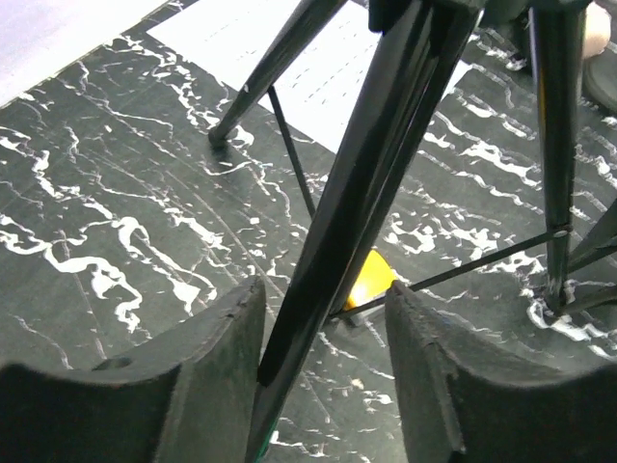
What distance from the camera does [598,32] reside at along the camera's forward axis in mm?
464

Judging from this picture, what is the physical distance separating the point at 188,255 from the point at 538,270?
0.295 metres

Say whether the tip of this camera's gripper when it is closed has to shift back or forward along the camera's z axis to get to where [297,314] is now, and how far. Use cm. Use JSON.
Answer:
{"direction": "back", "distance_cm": 3.4}

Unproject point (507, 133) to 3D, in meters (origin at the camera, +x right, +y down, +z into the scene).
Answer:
(0.210, -0.103, 0.427)

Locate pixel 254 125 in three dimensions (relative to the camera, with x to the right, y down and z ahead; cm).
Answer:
(-5.1, -10.1, 40.4)

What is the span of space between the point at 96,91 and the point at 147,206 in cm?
14.6

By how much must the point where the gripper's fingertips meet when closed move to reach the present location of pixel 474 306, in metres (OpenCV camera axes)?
(0.129, 0.041, 0.180)

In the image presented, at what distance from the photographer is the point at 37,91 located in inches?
15.98

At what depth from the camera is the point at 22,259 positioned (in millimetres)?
323

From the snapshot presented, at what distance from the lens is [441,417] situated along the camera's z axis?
67 millimetres

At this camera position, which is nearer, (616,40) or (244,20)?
(244,20)

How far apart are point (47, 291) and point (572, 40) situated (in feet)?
1.132

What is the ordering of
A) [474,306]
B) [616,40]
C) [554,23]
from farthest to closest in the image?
[616,40], [474,306], [554,23]

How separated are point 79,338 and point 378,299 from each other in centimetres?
21.3

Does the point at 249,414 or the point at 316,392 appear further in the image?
the point at 316,392

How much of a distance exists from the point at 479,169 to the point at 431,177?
53 millimetres

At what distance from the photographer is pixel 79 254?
0.328 metres

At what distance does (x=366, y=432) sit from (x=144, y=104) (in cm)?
34.9

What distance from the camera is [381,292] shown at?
1.015ft

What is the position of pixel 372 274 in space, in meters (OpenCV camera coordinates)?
(0.049, 0.032, 0.313)

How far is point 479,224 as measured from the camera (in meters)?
0.369

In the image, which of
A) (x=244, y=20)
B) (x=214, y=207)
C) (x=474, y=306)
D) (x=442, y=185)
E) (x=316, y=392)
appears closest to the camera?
(x=316, y=392)

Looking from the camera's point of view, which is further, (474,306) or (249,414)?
(474,306)

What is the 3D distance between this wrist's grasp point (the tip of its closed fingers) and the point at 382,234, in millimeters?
216

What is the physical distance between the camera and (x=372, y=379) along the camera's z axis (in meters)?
0.297

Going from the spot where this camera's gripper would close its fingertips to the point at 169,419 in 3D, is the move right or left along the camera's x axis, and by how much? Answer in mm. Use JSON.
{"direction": "left", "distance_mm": 25}

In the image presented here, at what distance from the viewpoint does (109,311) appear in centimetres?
30.8
